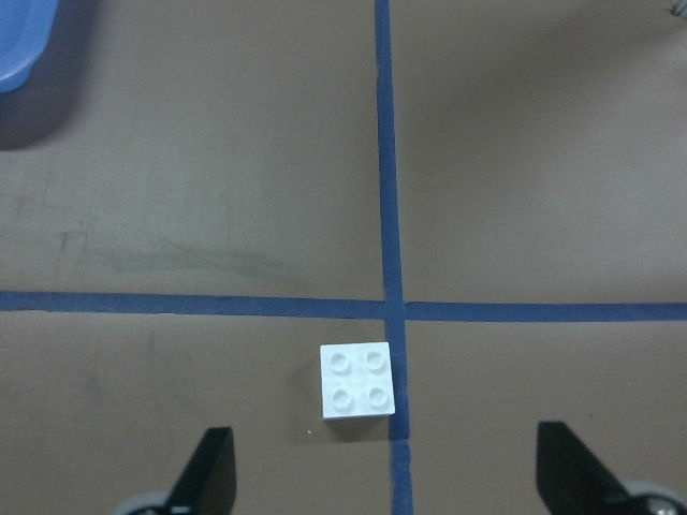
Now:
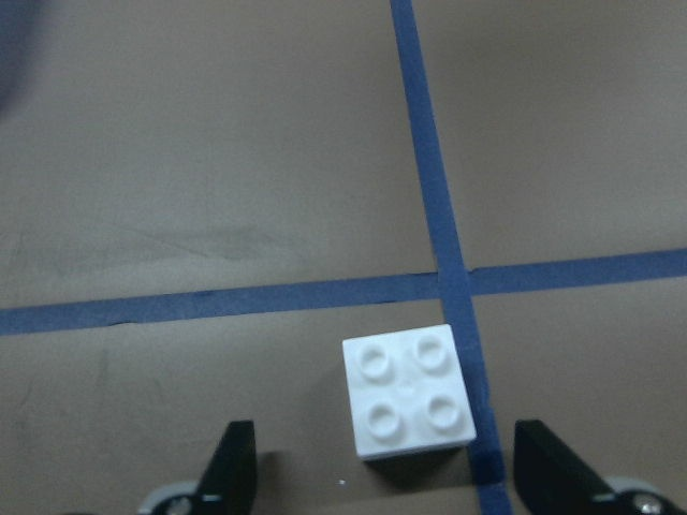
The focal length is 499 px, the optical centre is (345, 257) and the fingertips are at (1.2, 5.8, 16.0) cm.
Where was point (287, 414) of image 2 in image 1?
[277, 387]
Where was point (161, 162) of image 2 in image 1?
[193, 191]
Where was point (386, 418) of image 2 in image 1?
[343, 397]
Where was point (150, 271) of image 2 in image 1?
[185, 277]
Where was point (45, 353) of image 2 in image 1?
[108, 328]
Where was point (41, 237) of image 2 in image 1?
[102, 240]
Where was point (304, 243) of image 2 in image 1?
[296, 268]
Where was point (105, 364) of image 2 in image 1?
[152, 340]
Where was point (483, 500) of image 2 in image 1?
[394, 449]
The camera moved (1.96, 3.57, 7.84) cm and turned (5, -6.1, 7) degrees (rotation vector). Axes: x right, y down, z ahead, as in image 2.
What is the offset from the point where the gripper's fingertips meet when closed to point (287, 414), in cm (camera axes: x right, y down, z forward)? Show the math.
Match in image 1: (277, 387)
Lens distortion: small
With the camera's turn undone = (277, 387) rotated by (-5, 6.1, -7) degrees = (349, 438)
Shift in x = 349 - 287 = 62 px
Pixels from centre = 349 - 345 = 4 px
Depth = (focal length * move right - pixels from centre * move ahead) / shift = (499 * 1.96 - 4 * 7.84) / 62 = (978.04 - 31.36) / 62 = 946.68 / 62 = 15.3 cm
Right of the camera = (x - centre x) * depth / focal length = (287 - 345) * 15.3 / 499 = -1.8 cm
Down from the camera = (y - centre y) * depth / focal length = (414 - 257) * 15.3 / 499 = 4.8 cm
From the fingertips = (right, down, depth) - fingertips = (-1.8, 4.8, 15.3) - (1.2, 5.8, 16.0) = (-3.0, -1.0, -0.7) cm
Would closing now pinch that exact spot? maybe
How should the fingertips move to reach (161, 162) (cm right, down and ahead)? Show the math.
Match in image 1: (193, 191)
Lens distortion: small
With the camera's turn undone = (193, 191) rotated by (-5, 6.1, -7) degrees = (246, 251)
Shift in y = 251 - 162 = 89 px
Pixels from centre = 251 - 257 = -6 px
Depth = (focal length * move down - pixels from centre * move ahead) / shift = (499 * 3.57 - (-6) * 7.84) / 89 = (1781.43 - (-47.04)) / 89 = 1828.47 / 89 = 20.5 cm
Right of the camera = (x - centre x) * depth / focal length = (161 - 345) * 20.5 / 499 = -7.6 cm
Down from the camera = (y - centre y) * depth / focal length = (162 - 257) * 20.5 / 499 = -3.9 cm
From the fingertips = (right, down, depth) - fingertips = (-7.6, -3.9, 20.5) - (1.2, 5.8, 16.0) = (-8.8, -9.7, 4.5) cm
Would closing now pinch that exact spot? no
